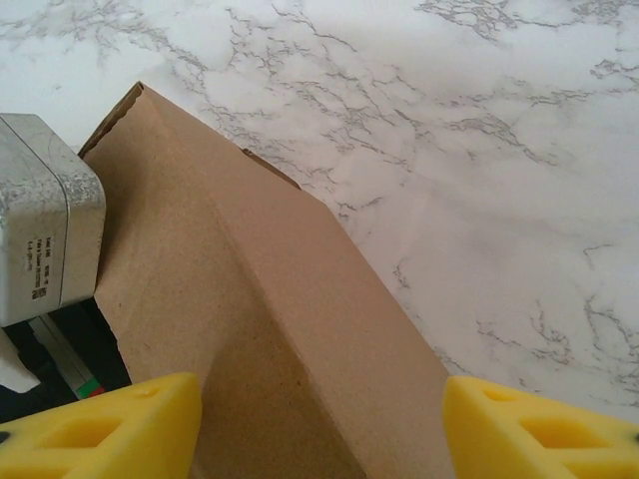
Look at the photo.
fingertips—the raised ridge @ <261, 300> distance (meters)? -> 0.03
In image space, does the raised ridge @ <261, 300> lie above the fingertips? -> yes
